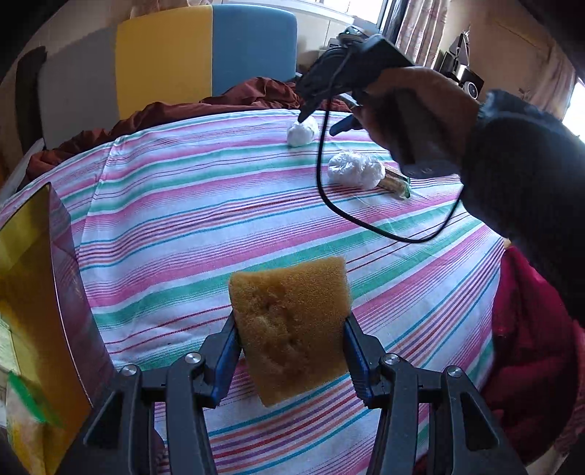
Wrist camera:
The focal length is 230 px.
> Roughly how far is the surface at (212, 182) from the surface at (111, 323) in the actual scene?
6.7 in
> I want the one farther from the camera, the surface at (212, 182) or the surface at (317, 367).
the surface at (212, 182)
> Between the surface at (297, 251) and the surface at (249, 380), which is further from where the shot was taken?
the surface at (297, 251)
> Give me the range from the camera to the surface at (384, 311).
6.5 in
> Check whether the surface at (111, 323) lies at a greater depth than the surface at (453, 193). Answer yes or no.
no
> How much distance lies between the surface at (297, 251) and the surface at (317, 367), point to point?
4.1 in
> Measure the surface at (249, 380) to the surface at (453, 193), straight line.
17.2 in
